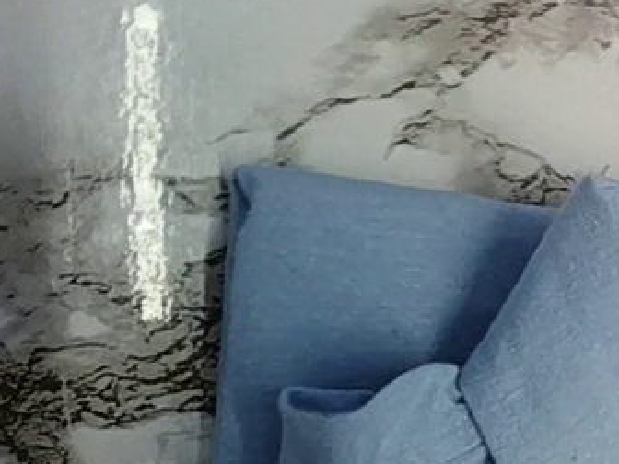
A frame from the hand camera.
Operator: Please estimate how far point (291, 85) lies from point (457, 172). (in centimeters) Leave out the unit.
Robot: 4.6
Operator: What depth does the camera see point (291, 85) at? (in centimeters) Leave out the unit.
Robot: 12.8
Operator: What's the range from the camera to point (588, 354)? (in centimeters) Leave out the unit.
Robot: 12.9
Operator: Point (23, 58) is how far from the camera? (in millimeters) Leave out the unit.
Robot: 107
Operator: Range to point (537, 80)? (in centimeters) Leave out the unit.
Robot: 15.4
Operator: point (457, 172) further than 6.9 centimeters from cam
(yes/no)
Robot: Yes
